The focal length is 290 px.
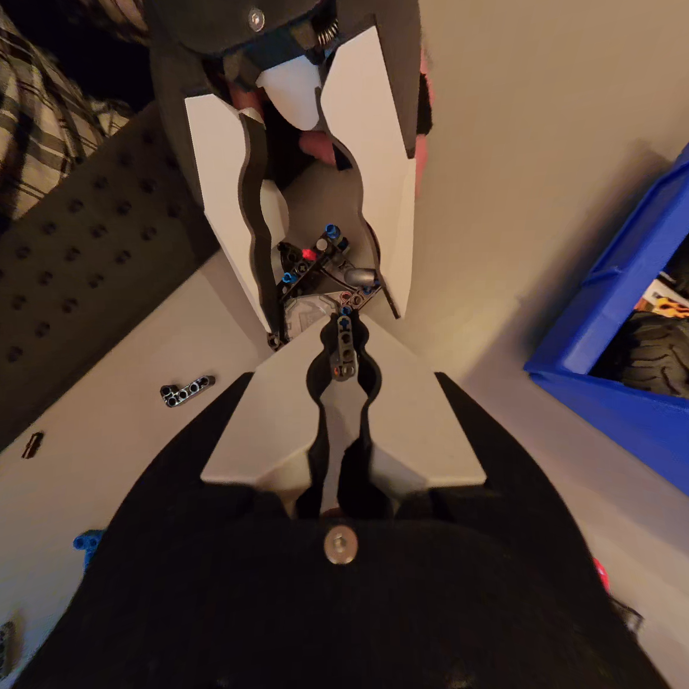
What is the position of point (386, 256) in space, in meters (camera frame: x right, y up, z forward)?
(0.017, 0.037, 0.120)

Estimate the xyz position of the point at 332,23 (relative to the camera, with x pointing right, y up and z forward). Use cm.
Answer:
(-0.4, 11.5, 10.3)

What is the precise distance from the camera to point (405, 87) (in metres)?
0.098

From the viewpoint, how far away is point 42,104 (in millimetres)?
206

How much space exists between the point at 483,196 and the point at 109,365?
27.8 cm

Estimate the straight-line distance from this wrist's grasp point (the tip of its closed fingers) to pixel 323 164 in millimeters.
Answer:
123

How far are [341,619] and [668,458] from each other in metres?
0.188

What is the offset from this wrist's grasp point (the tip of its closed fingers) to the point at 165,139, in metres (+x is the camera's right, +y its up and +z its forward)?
(-0.115, 0.116, 0.033)

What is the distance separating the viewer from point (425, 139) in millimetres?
203

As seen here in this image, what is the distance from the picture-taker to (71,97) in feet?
0.823

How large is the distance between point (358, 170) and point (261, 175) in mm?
50

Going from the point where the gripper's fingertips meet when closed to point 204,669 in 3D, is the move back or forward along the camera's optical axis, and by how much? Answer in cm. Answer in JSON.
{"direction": "back", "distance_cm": 11.5}

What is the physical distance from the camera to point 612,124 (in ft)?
0.659

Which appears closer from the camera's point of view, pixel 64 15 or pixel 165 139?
pixel 165 139

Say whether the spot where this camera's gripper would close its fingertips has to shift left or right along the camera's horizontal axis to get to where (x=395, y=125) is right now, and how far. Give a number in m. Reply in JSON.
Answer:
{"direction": "right", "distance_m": 0.018}

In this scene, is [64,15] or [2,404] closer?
[2,404]

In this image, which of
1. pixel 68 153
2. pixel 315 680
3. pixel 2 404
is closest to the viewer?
pixel 315 680

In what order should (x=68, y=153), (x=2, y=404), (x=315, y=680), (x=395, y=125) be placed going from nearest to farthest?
(x=315, y=680)
(x=395, y=125)
(x=2, y=404)
(x=68, y=153)

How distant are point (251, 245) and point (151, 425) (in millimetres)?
142

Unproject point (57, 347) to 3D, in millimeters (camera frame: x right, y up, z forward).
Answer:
(-175, -2, 176)

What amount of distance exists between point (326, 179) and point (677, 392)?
0.741 ft

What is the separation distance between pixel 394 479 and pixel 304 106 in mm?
154

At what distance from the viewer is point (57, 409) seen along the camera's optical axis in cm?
19.1

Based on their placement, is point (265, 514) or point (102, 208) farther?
point (102, 208)

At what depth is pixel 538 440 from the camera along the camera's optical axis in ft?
0.606

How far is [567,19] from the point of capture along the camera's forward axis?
208 millimetres

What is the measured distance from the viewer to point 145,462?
188mm
